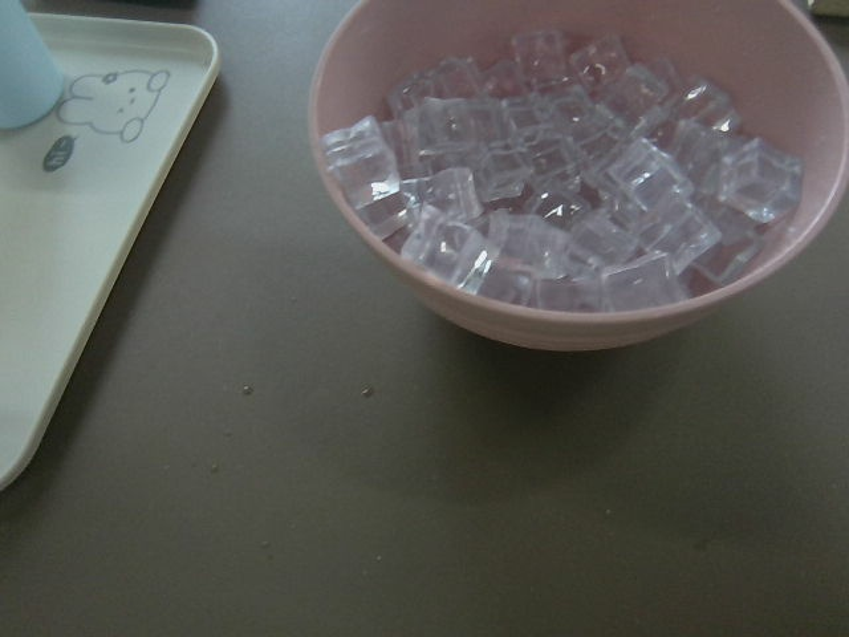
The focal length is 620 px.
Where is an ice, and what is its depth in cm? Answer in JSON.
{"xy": [759, 175], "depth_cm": 22.5}
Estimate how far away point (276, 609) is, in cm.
22.5
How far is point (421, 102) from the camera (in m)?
0.266
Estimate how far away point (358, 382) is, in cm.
27.0
